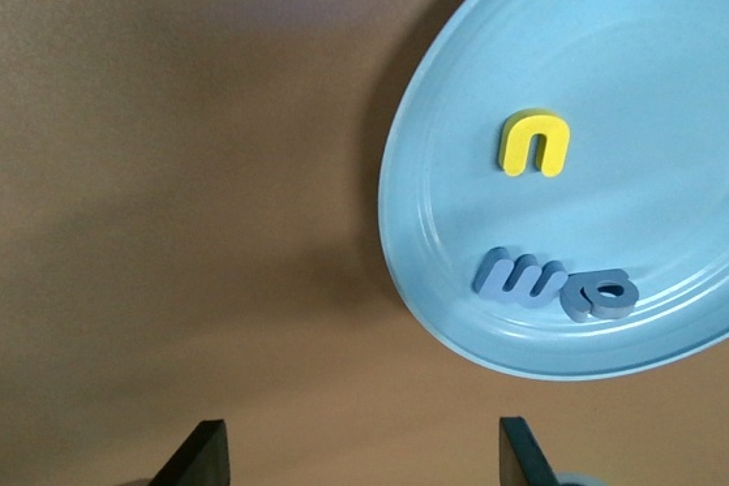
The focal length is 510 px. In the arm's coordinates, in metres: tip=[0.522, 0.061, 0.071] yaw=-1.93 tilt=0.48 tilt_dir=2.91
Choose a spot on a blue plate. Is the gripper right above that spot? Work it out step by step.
Blue plate: at (665, 41)
Where the gripper would land: (360, 287)
Error right in the image ≈ 0.111 m
Error up in the image ≈ 0.102 m
Image right, in the arm's axes = (cos(yaw), sin(yaw)) = (cos(-1.93), sin(-1.93)) = (-0.352, -0.936)
Image up, in the arm's axes = (-sin(yaw), cos(yaw)) = (0.936, -0.352)
Move = error right × image right + error up × image up = 0.111 × (-0.352, -0.936) + 0.102 × (0.936, -0.352) = (0.056, -0.140) m
Goal = tip + move = (0.522, 0.061) + (0.056, -0.140) = (0.578, -0.079) m
Length of the move = √(0.056² + (-0.140)²) = 0.151 m
Lined up (within 0.02 m)? 0.151 ≥ 0.02, so no
